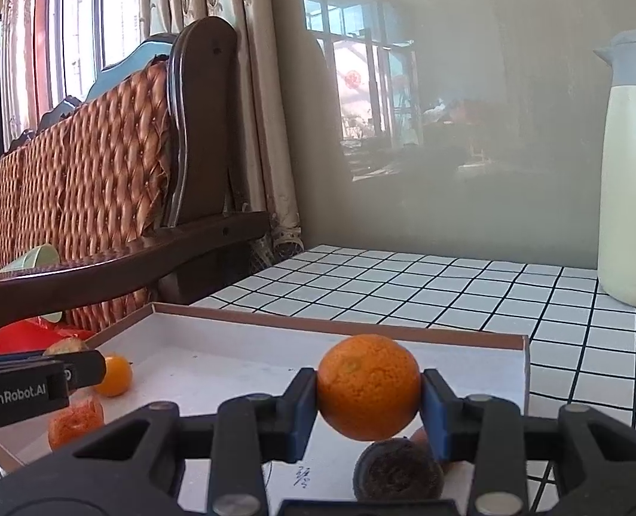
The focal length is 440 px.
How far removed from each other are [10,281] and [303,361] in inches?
13.13

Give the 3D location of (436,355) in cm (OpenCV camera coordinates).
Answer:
(7.9, 6.6, 29.0)

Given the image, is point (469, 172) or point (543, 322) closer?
point (543, 322)

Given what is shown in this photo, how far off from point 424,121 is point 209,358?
0.426 m

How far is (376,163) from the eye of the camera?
658 millimetres

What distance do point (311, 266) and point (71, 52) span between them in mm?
1826

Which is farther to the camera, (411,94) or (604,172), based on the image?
(411,94)

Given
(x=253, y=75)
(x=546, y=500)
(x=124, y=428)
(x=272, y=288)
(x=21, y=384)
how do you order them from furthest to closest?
(x=253, y=75)
(x=272, y=288)
(x=546, y=500)
(x=21, y=384)
(x=124, y=428)

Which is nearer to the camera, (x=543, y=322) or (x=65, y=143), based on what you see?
(x=543, y=322)

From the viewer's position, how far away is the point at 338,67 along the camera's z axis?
25.63 inches

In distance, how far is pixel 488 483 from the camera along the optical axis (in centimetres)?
5.9

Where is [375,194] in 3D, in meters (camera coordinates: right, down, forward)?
(0.086, -0.097, 0.674)

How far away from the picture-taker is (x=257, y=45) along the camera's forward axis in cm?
67.5

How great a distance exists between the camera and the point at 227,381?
13.47 inches

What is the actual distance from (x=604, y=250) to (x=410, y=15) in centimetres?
41.2

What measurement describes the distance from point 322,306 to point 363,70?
1.212 ft

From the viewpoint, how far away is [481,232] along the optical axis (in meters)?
0.580

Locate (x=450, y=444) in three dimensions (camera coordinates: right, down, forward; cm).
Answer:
(2.9, 4.2, 9.2)

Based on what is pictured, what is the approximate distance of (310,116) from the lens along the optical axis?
709 mm

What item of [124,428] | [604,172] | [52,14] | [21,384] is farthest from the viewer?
[52,14]

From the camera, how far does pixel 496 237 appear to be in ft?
1.862

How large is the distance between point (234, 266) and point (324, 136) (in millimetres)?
253

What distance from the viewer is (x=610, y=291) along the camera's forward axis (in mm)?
381
